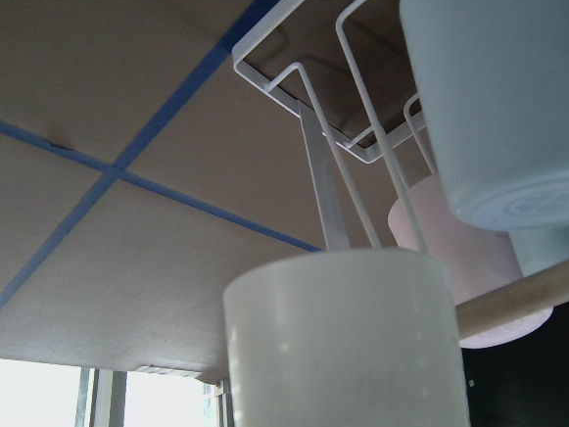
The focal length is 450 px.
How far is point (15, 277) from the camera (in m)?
0.414
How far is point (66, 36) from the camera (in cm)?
23.2
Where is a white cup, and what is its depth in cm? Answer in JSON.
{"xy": [345, 356], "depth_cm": 9.9}
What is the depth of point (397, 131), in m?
0.322
